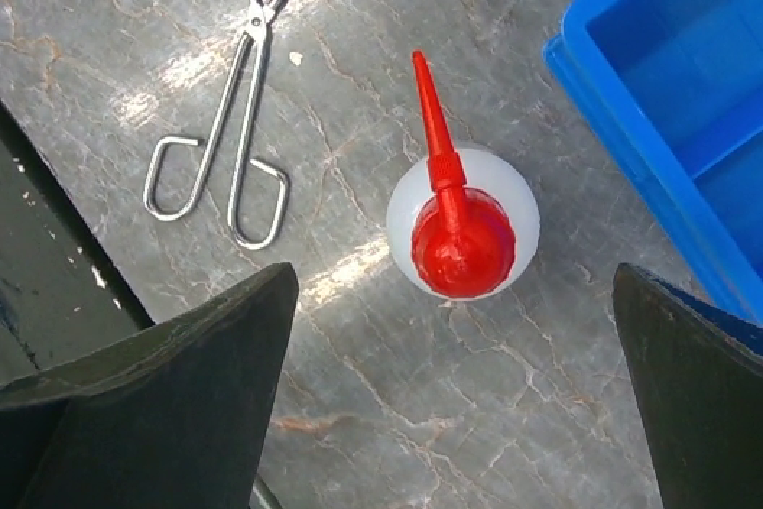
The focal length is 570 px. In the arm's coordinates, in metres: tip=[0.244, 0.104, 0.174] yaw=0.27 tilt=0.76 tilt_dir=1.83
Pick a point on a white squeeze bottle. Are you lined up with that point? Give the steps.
White squeeze bottle: pixel (464, 216)
Where the gripper would land if lowered straight down: (452, 270)
Error right in the picture: about 0.004 m
Error up in the picture: about 0.014 m
Picture right, in the arm's axes = (cos(yaw), sin(yaw)) = (cos(0.27), sin(0.27)) = (0.964, 0.267)
Picture up, in the arm's axes = (-sin(yaw), cos(yaw)) = (-0.267, 0.964)
Move = error right * picture right + error up * picture up = 0.004 * (0.964, 0.267) + 0.014 * (-0.267, 0.964) = (0.000, 0.015) m
New position = tip + move = (0.244, 0.104) + (0.000, 0.015) = (0.244, 0.119) m
Length of the move = sqrt(0.000^2 + 0.015^2) = 0.015 m
Lined up (within 0.02 m)? 0.015 < 0.02, so yes
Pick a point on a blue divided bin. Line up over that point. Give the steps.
Blue divided bin: pixel (743, 61)
Where the gripper would land if lowered straight down: (452, 270)
Error right in the picture: about 0.154 m
Error up in the picture: about 0.079 m
Picture right, in the arm's axes = (cos(yaw), sin(yaw)) = (cos(0.27), sin(0.27)) = (0.964, 0.267)
Picture up, in the arm's axes = (-sin(yaw), cos(yaw)) = (-0.267, 0.964)
Move = error right * picture right + error up * picture up = 0.154 * (0.964, 0.267) + 0.079 * (-0.267, 0.964) = (0.127, 0.117) m
New position = tip + move = (0.244, 0.104) + (0.127, 0.117) = (0.371, 0.221) m
Length of the move = sqrt(0.127^2 + 0.117^2) = 0.173 m
Lined up already (within 0.02 m)? 0.173 >= 0.02, so no
